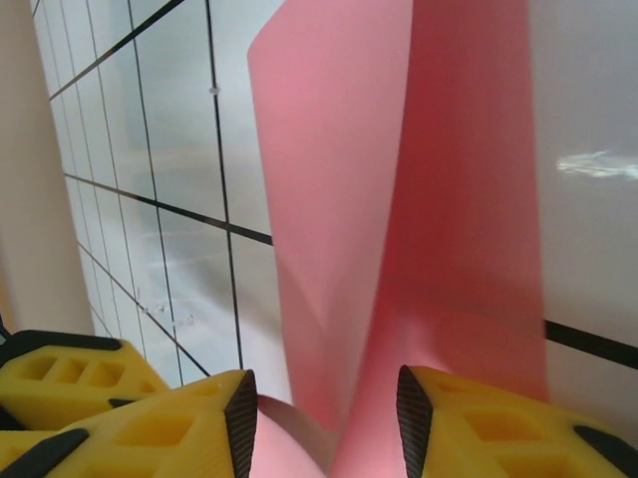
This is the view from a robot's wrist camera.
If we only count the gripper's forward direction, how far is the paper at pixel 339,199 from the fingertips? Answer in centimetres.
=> 4.3 centimetres
